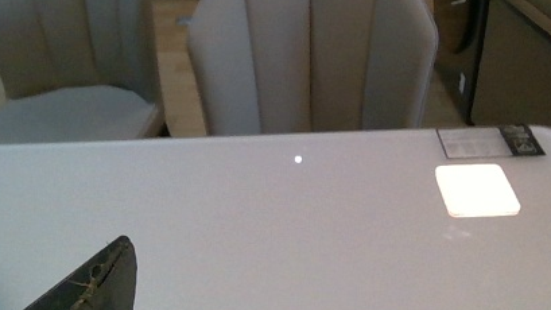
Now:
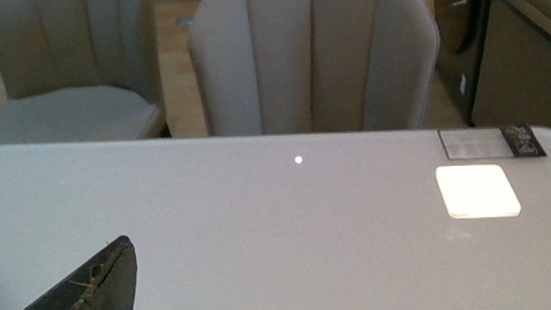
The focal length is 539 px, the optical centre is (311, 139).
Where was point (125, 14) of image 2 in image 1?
[124, 13]
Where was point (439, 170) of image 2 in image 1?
[439, 169]
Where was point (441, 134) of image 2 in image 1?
[439, 133]
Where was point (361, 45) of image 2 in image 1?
[360, 44]
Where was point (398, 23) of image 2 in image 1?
[396, 22]
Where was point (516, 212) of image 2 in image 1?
[515, 211]
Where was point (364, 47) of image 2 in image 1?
[363, 47]
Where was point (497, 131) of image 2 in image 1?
[496, 130]
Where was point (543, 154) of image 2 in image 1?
[542, 153]
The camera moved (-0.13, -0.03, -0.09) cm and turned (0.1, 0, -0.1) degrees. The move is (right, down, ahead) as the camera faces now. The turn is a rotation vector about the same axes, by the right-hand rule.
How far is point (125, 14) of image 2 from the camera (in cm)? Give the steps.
Match in image 1: (124, 13)
Lens distortion: small
Without the rotation = (124, 13) rotated by (-0.1, 0, 0.1) degrees = (124, 14)
Shift in x = 124 - 125 = -1 px, too small to triangulate
Estimated depth ≈ 133.6 cm
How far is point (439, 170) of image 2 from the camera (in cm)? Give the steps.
Match in image 1: (439, 169)
Lens distortion: small
Without the rotation = (439, 169) rotated by (-0.1, 0, 0.1) degrees = (439, 170)
Shift in x = 439 - 439 = 0 px, too small to triangulate
Estimated depth ≈ 72.3 cm
